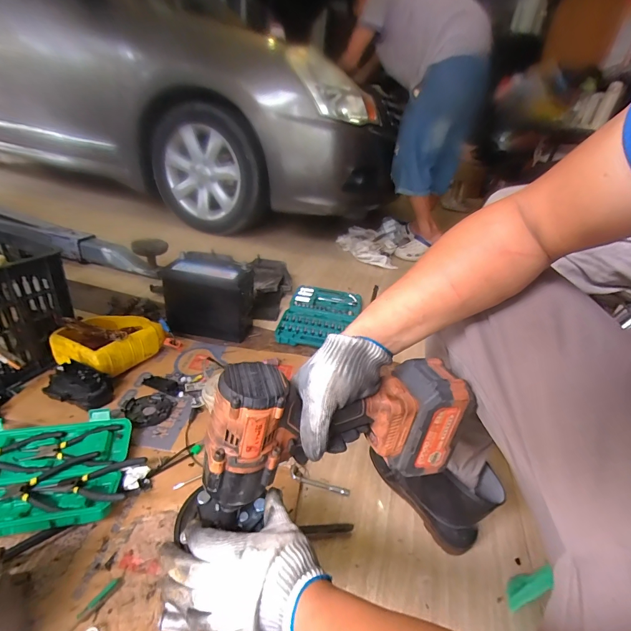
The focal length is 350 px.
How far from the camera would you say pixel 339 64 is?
7.528 ft

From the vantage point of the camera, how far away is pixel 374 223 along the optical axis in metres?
2.657

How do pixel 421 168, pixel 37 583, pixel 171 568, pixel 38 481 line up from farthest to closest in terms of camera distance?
pixel 421 168
pixel 38 481
pixel 37 583
pixel 171 568

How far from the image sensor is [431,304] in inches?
14.37

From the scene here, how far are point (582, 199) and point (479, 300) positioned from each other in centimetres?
12.3

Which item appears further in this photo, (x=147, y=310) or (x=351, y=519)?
(x=147, y=310)

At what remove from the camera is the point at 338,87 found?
2.183m

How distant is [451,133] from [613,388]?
1.979 meters

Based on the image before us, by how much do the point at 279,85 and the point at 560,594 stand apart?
8.324 ft

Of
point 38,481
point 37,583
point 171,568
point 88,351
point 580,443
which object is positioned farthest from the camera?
point 88,351

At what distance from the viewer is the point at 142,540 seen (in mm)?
556

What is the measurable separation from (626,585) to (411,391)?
8.42 inches

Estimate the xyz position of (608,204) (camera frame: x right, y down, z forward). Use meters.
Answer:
(0.224, -0.085, 0.270)

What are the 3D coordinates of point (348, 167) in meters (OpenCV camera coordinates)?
(0.175, -0.777, 1.847)

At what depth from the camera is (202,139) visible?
1.667 meters

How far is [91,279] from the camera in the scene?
4.152 ft

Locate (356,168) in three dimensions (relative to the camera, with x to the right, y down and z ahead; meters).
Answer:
(0.223, -0.788, 1.890)

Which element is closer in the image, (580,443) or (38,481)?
(580,443)

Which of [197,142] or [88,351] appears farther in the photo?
[197,142]

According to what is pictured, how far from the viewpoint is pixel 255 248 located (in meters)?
1.842

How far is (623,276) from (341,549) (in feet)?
2.304

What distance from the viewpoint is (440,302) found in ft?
1.199

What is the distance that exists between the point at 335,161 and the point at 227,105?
561mm
